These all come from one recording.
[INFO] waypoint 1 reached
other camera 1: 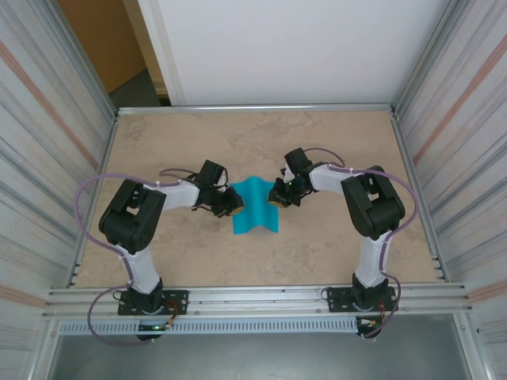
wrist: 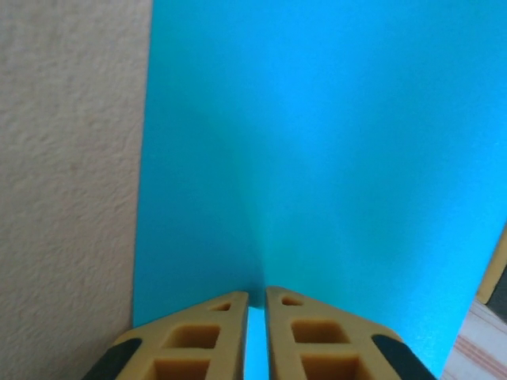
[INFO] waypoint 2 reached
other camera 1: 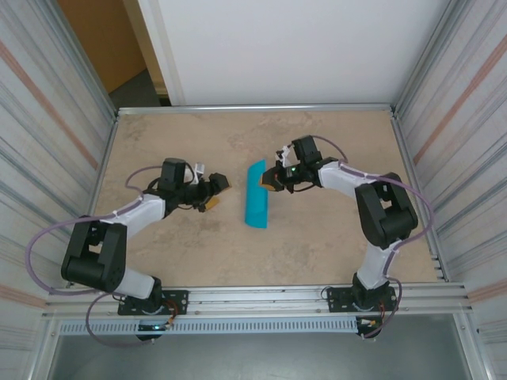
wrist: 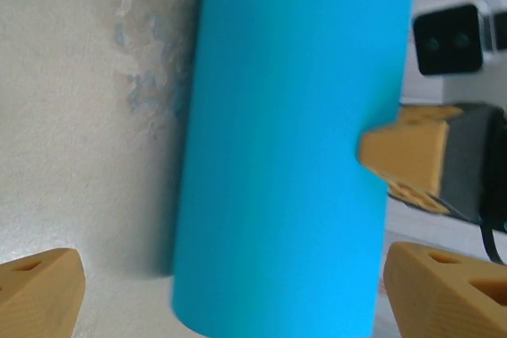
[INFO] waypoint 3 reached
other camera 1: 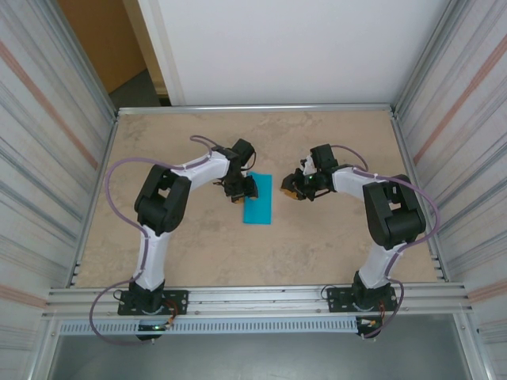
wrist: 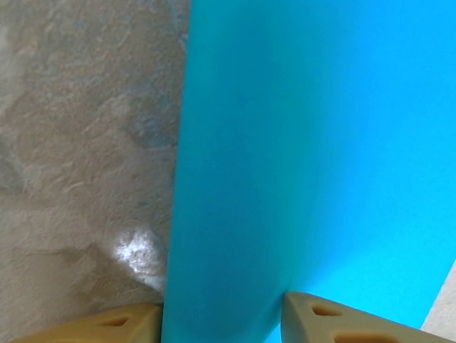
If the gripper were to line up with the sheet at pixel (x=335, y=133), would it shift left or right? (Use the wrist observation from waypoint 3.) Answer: To reach the sheet at pixel (x=335, y=133), the hand has to go right.
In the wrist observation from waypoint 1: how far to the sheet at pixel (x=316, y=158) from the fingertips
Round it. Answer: Straight-line range from the fingertips to the sheet at pixel (x=316, y=158): 5 cm.
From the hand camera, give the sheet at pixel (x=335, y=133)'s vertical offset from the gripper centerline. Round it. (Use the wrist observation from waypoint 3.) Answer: In the gripper's frame, the sheet at pixel (x=335, y=133) sits relative to its pointing line, up or down, at 4 cm up.
